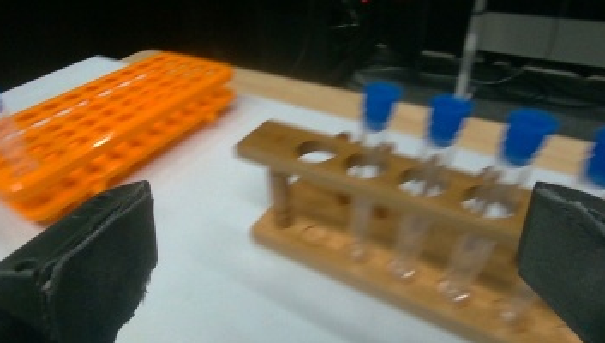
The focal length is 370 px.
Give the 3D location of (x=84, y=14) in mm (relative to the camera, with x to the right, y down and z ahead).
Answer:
(-721, -520, 1219)

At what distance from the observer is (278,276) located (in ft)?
0.803

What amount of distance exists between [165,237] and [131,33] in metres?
1.376

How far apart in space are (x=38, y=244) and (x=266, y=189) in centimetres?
25.7

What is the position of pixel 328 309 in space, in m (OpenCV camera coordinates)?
(0.015, 0.083, 0.224)

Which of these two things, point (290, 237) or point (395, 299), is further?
point (290, 237)

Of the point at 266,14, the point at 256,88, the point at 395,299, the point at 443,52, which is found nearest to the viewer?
the point at 395,299

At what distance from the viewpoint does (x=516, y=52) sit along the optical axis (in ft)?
4.845

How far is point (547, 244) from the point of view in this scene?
0.261 feet

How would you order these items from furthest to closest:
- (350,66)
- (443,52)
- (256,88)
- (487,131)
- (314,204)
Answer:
(443,52) > (350,66) > (256,88) > (487,131) > (314,204)

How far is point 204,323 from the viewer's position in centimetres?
22.1

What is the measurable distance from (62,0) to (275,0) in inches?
29.01

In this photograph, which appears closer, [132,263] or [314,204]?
[132,263]

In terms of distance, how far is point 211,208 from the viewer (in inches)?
11.88

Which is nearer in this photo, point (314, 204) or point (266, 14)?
point (314, 204)

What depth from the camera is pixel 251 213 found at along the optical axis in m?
0.295

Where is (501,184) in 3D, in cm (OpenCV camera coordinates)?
(8.6, 0.6, 16.1)

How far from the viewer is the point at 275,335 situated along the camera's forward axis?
0.213m

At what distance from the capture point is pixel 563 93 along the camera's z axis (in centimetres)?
169.2

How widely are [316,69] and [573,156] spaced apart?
54.25 inches

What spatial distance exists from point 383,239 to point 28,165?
26.3cm

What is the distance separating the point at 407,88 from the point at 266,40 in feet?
2.422

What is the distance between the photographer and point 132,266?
76 millimetres
